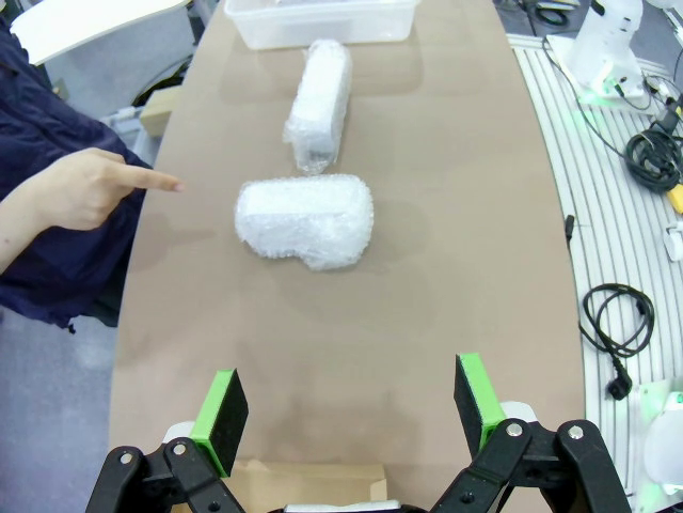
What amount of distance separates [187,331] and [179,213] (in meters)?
0.171

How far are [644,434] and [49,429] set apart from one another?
2.112 m

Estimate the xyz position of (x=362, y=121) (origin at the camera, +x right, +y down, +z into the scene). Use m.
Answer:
(0.025, -0.206, 0.543)

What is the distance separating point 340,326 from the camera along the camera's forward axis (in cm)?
44.2

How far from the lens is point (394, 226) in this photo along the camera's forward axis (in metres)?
0.481

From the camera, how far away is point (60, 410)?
133.7cm

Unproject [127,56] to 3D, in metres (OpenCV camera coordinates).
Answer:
(-1.427, -1.348, 2.008)

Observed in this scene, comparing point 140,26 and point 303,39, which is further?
point 140,26

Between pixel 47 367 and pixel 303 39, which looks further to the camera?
pixel 47 367

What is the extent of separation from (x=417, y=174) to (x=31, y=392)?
1.994 meters

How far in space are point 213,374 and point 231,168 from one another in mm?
286

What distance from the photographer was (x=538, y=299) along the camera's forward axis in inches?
17.09

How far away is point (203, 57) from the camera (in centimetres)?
63.2

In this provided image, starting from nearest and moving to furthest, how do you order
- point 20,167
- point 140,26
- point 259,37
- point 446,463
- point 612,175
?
point 446,463 < point 20,167 < point 259,37 < point 612,175 < point 140,26

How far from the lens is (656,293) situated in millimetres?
548

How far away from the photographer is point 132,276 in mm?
485

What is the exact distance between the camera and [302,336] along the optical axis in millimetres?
442

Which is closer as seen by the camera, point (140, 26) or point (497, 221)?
point (497, 221)

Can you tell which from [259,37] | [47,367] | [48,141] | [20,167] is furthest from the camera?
[47,367]

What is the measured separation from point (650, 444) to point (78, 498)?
1.984 m

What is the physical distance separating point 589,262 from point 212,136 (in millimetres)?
656

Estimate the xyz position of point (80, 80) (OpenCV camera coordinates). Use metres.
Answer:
(-1.796, -1.230, 1.991)

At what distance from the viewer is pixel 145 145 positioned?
1594 millimetres
